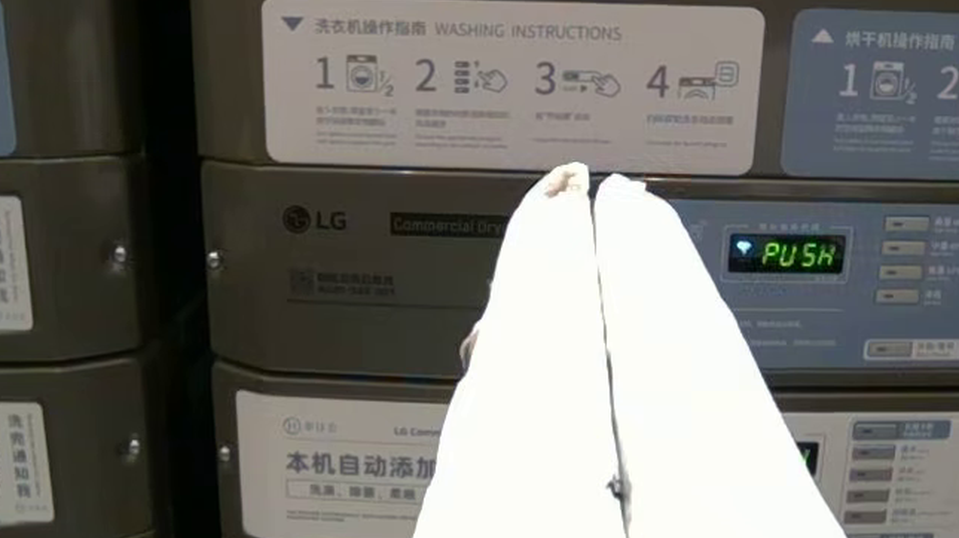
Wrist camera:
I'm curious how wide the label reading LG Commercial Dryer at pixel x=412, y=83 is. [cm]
9.4

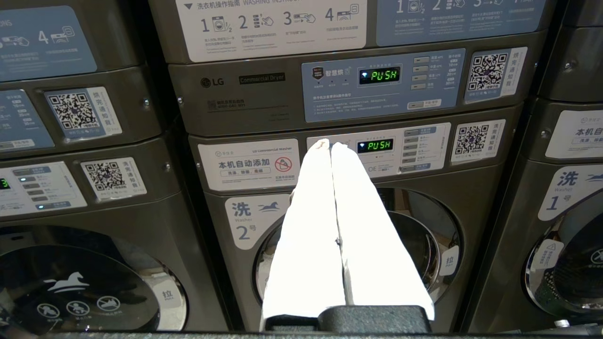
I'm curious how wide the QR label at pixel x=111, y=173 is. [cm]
9.7

